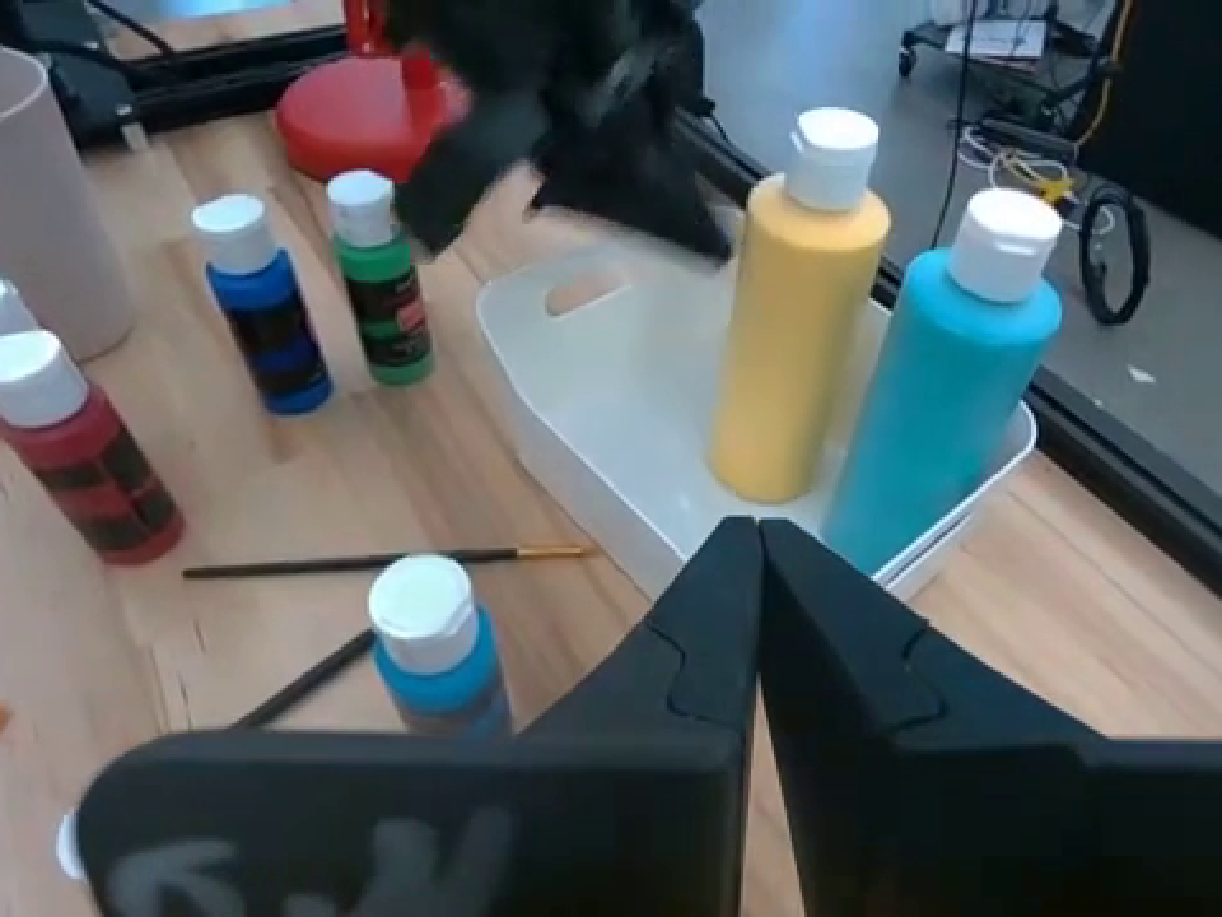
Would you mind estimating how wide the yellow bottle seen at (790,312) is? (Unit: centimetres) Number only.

4.5

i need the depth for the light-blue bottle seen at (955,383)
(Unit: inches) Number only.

10.2

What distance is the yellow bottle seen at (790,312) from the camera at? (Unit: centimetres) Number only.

29.2

